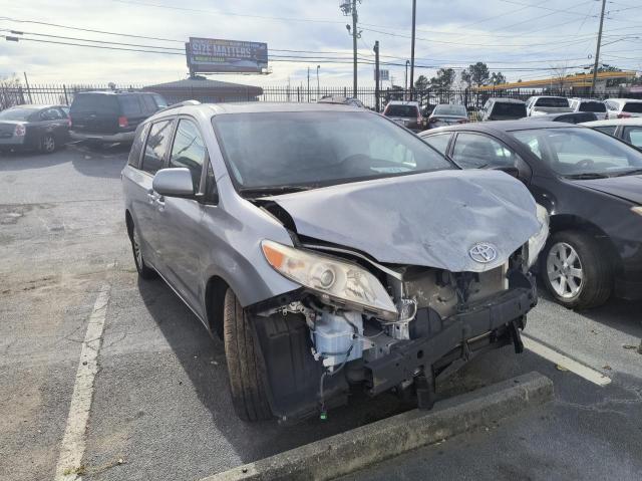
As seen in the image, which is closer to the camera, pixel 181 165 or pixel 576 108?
pixel 181 165

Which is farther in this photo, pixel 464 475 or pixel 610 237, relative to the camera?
pixel 610 237

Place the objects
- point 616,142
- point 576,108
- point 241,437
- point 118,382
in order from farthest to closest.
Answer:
1. point 576,108
2. point 616,142
3. point 118,382
4. point 241,437

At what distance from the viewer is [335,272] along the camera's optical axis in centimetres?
237

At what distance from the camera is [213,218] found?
301 centimetres

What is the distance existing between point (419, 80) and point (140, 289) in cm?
8081

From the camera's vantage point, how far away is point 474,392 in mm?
3043

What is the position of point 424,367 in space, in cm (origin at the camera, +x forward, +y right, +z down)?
(249, 51, 62)

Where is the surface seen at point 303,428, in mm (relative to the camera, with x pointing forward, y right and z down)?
(2969, -103, 1098)

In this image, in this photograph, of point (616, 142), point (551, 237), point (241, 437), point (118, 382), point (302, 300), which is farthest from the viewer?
point (616, 142)

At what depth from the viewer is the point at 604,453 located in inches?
105

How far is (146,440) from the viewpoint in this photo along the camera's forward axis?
2.87 m

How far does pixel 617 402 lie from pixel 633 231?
58.2 inches

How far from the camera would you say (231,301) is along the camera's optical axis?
280 centimetres

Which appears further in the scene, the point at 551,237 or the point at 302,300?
the point at 551,237

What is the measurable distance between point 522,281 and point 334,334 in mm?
1300

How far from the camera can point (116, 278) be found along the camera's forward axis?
5.67 meters

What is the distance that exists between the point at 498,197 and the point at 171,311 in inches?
122

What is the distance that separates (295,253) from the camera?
2.40 meters

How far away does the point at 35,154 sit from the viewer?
1596 centimetres

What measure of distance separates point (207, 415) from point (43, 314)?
249cm

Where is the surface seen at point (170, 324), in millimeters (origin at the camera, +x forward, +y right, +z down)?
(4422, -1316, 734)

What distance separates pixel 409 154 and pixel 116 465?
9.21ft
